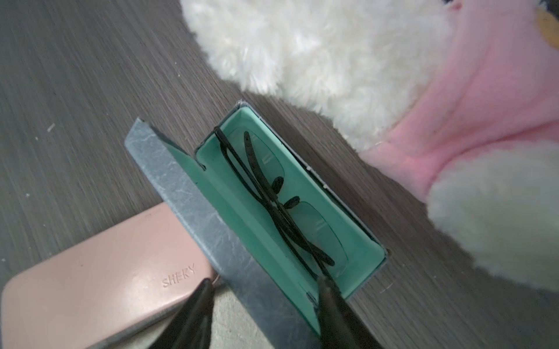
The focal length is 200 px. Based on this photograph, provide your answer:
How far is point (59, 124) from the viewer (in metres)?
0.213

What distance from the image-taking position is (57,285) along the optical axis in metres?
0.144

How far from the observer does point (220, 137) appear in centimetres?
16.1

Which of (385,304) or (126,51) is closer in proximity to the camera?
(385,304)

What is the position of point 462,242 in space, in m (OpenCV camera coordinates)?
(0.079, 0.026, 0.081)

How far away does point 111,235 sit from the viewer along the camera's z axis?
0.146m

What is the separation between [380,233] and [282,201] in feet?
0.276

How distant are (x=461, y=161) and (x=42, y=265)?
269mm

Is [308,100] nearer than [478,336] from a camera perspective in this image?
Yes

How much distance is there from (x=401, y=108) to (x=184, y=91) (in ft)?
0.647

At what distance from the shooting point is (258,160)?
6.60 inches

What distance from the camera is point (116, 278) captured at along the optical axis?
141mm

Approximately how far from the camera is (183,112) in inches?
7.88

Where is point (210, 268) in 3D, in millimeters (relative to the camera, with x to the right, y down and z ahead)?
(-42, 61, 137)

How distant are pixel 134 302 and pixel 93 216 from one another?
10.3cm

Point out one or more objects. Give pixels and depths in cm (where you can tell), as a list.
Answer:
- plush toy (302, 45): 7.8 cm
- lid (187, 196)

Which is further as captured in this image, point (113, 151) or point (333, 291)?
point (113, 151)

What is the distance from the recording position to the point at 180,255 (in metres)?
0.140
